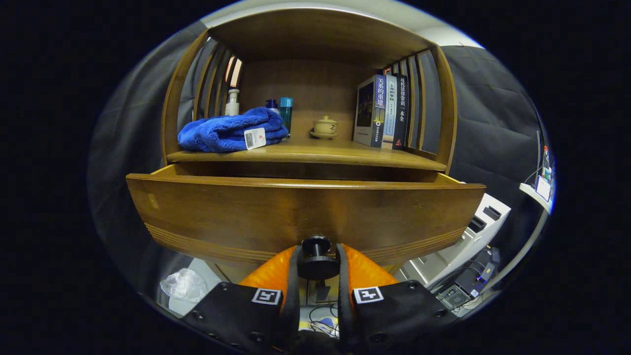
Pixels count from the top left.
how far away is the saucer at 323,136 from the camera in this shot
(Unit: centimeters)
55.9
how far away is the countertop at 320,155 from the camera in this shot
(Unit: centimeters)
26.2
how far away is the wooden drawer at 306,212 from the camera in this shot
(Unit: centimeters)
13.3
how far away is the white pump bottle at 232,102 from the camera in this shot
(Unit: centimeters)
41.3
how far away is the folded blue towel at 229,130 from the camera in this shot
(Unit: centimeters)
23.0
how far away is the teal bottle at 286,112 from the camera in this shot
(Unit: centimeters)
49.7
